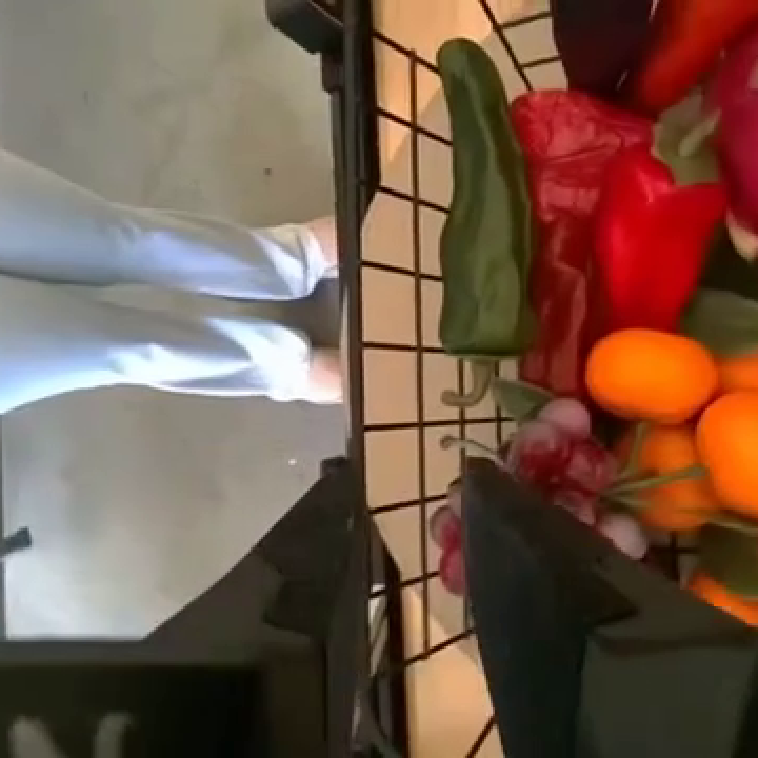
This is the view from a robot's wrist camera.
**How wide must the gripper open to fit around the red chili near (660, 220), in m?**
~0.039 meters

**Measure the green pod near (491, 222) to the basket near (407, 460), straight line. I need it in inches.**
~5.6 inches

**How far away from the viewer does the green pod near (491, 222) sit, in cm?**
~24.7 centimeters

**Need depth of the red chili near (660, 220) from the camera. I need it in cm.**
~22.4 centimeters

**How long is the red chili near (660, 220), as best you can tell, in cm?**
~5.8 centimeters

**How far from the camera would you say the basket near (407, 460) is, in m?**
~0.348 meters

